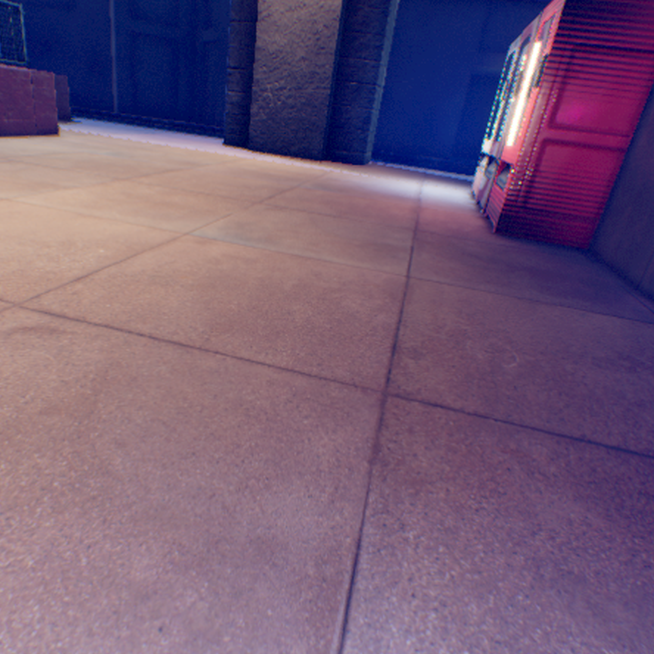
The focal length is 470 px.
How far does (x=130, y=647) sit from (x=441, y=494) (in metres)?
0.80

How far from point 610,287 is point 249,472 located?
321 cm

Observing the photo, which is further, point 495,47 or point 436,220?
point 495,47

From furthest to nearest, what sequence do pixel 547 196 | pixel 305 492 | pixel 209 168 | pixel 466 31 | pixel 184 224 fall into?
1. pixel 466 31
2. pixel 209 168
3. pixel 547 196
4. pixel 184 224
5. pixel 305 492

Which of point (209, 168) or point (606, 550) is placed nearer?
point (606, 550)

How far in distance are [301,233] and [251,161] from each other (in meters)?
4.88

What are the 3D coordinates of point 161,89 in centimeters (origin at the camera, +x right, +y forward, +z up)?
(-794, 2199, 1127)

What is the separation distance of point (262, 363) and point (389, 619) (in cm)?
100

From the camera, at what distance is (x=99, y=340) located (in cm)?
169

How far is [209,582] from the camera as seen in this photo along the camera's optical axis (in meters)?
0.91

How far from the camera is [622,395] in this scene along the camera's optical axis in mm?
1949

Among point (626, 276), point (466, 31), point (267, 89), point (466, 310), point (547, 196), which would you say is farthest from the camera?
point (466, 31)

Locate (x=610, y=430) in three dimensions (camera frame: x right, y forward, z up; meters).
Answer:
(0.96, 1.69, -0.36)

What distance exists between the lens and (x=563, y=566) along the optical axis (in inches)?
43.5

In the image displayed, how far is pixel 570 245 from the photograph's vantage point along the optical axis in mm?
4685

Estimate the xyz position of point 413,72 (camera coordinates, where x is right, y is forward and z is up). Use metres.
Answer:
(3.23, 18.63, 9.77)

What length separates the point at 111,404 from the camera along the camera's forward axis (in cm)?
136

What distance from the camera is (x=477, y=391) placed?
70.8 inches

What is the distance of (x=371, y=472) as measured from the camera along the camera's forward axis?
1285 millimetres

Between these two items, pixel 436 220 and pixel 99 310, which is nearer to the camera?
pixel 99 310

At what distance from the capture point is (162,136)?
10336 mm

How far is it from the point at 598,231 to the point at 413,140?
16.5 m

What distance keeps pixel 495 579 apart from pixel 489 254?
325 cm
